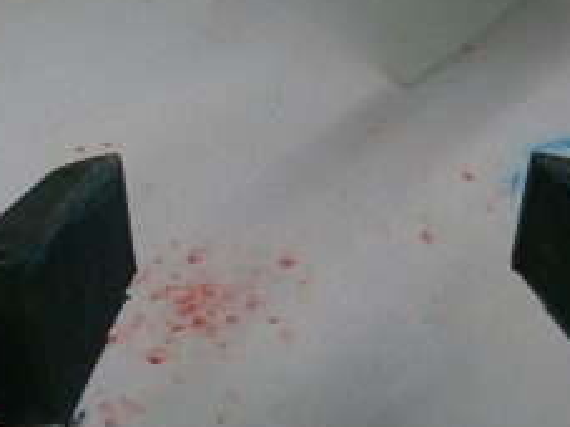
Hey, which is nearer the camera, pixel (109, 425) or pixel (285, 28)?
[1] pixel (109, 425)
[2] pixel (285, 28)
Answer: [1] pixel (109, 425)
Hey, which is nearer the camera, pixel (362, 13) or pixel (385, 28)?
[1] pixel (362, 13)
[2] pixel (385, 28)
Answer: [2] pixel (385, 28)
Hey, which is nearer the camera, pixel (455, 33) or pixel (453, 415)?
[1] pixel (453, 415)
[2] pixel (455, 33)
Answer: [1] pixel (453, 415)
